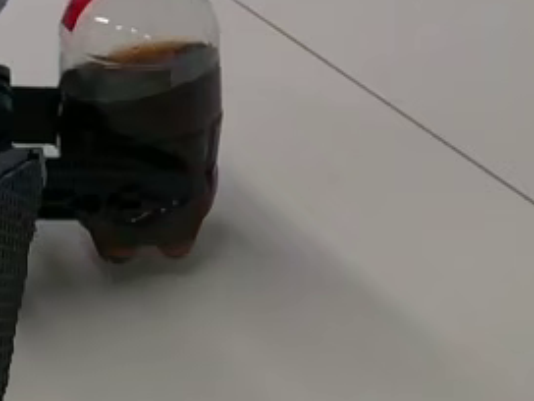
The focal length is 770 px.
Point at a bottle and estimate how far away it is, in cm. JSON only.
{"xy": [140, 34], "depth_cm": 27.9}
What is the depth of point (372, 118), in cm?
45.1
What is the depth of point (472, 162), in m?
0.420
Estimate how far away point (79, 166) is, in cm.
28.9
